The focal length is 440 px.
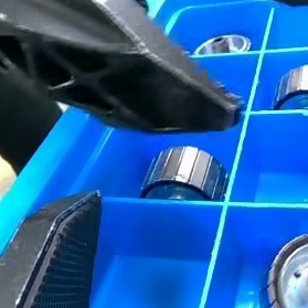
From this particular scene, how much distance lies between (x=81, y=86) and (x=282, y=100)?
11.6cm

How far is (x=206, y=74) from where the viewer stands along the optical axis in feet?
0.253

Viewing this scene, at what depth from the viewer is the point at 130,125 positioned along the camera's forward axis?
0.283ft

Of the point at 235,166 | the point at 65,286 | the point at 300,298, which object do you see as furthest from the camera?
the point at 235,166

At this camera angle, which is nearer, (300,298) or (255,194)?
(300,298)

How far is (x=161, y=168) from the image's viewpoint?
0.561 ft

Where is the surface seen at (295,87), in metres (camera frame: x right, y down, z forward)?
(0.058, -0.027, 0.177)

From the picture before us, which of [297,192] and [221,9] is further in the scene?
[221,9]

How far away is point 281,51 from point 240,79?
0.076 ft

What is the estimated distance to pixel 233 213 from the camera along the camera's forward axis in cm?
14.2

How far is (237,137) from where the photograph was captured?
0.599 ft

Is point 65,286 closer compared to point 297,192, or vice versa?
point 65,286

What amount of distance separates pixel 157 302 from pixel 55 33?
0.361ft

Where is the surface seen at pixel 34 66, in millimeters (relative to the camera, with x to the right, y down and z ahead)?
(-24, -17, 89)

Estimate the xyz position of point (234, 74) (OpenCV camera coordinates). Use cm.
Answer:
(3.8, -3.8, 20.7)

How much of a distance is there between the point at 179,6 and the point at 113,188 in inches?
4.78

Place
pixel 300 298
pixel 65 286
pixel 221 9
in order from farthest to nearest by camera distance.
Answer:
pixel 221 9
pixel 300 298
pixel 65 286

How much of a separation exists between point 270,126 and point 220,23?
9.6 centimetres

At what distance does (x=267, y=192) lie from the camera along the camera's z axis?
17.6 centimetres

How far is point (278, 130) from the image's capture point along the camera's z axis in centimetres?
17.0

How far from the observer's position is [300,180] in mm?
176

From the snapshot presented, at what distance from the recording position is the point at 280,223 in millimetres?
139

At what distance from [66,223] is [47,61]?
3.2 centimetres
